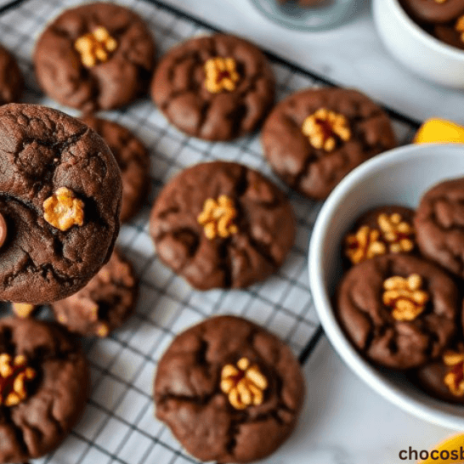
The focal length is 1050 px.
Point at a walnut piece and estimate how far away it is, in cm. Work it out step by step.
Position in the image: (326, 129)
Edges: (301, 126), (351, 132)
Size in pixels = √((351 − 301)² + (132 − 126)²) = 50 px
True size ≈ 2.5 cm
Depth = focal length × true size / size in pixels = 1050 × 2.5 / 50 = 52.5 cm
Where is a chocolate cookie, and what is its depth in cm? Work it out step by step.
Position in the image: (35, 200)
Edges: (0, 109), (71, 293)
Size in pixels = √((71 − 0)² + (293 − 109)²) = 197 px
True size ≈ 6.9 cm
Depth = focal length × true size / size in pixels = 1050 × 6.9 / 197 = 36.8 cm
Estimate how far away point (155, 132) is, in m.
0.561
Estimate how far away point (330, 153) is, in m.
0.524
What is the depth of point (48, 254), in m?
0.363
